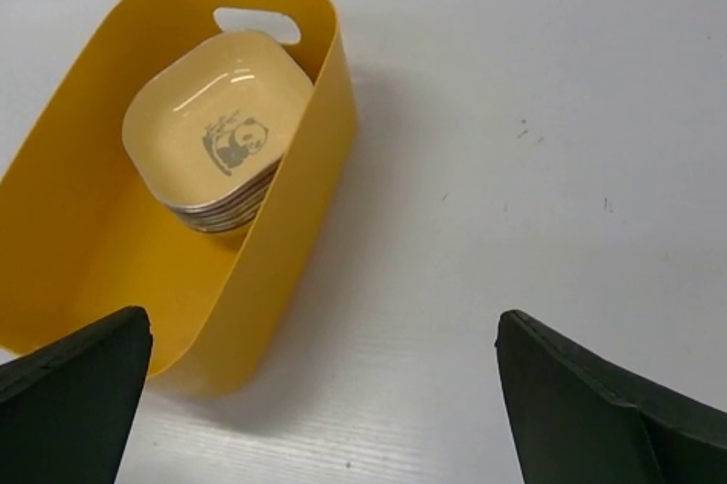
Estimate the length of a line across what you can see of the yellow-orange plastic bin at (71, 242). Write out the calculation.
Physical size ≈ 22.5 cm
Edge pixels: (41, 115), (313, 238)
Size in the image = √((313 − 41)² + (238 − 115)²) = 299 px
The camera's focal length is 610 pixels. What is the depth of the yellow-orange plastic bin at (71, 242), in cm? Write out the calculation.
Distance = focal length × physical size ÷ size in the image = 610 × 22.5 ÷ 299 = 45.9 cm
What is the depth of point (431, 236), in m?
0.461
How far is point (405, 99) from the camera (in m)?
0.521
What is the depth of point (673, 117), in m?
0.452
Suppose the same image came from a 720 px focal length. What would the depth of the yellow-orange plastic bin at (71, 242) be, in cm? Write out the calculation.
Distance = focal length × physical size ÷ size in the image = 720 × 22.5 ÷ 299 = 54.2 cm
